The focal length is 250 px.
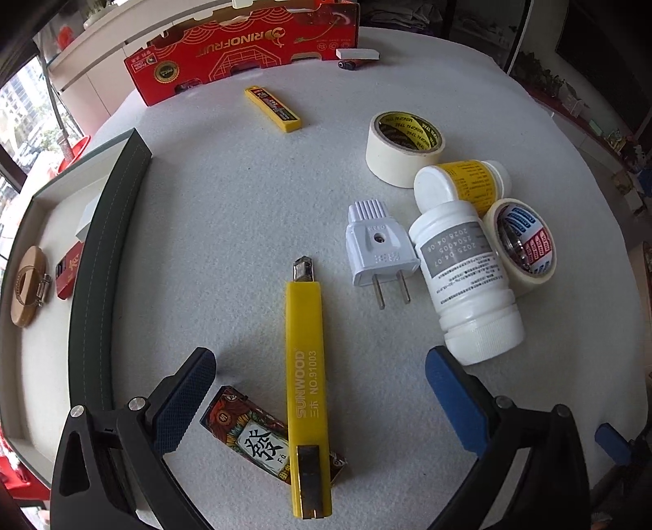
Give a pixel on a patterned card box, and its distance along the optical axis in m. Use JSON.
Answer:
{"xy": [260, 442], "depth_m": 0.091}

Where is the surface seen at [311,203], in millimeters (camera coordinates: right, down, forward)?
(-5, -44, 144)

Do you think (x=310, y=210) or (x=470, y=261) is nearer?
(x=470, y=261)

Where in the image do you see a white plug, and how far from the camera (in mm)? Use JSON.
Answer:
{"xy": [379, 248], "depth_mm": 114}

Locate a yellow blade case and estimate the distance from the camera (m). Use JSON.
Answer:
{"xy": [272, 109], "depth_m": 0.171}

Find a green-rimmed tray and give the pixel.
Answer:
[101, 260]

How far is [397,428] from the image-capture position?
0.326ft

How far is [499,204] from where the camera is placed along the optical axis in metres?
0.108

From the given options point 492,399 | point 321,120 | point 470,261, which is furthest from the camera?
point 321,120

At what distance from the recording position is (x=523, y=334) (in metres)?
0.078

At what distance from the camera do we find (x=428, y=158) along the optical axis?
12.1 cm

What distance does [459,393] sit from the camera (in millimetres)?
75

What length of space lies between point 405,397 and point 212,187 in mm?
171

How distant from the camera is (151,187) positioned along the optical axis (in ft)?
0.514

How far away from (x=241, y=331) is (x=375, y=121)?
14.3 centimetres

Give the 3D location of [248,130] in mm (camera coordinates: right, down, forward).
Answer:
(-58, -121, 174)

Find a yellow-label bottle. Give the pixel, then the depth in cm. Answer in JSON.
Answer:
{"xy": [464, 183], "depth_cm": 10.7}

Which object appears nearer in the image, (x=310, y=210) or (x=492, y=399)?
(x=492, y=399)

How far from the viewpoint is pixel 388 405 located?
10.4 cm

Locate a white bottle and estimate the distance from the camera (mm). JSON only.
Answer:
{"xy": [468, 285], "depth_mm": 87}

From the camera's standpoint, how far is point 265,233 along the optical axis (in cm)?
13.7

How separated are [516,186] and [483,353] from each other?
0.163 m

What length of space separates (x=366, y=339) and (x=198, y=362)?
0.251 feet
